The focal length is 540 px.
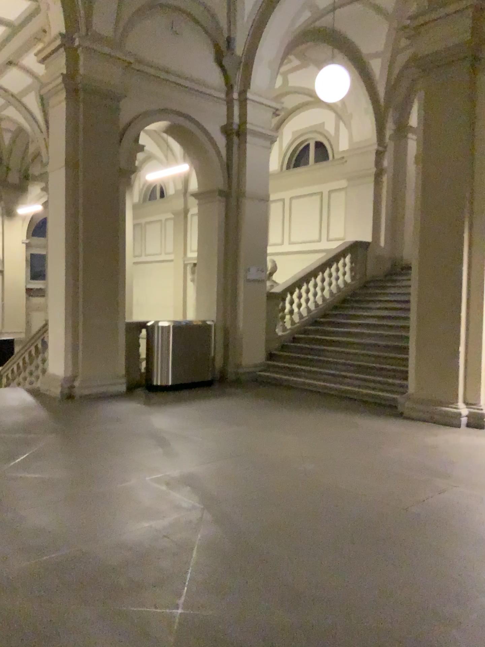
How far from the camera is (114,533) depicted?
311cm

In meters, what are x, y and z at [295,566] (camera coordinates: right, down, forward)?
(0.28, 1.28, 2.76)

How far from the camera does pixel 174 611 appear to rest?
2361 mm

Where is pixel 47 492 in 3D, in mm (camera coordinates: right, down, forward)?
(-1331, 1213, 3709)

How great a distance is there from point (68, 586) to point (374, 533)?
172 centimetres

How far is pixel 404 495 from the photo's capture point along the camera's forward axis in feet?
12.4

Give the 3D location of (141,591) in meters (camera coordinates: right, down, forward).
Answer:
(-0.47, 1.28, 2.51)

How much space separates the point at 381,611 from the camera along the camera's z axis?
2398 millimetres

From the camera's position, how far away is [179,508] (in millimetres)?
3490

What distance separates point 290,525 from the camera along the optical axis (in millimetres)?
3258

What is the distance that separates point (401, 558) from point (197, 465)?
193 cm

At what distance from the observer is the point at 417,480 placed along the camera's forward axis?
4.10 m

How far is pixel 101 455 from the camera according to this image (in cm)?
457

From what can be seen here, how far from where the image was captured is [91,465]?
14.1 feet
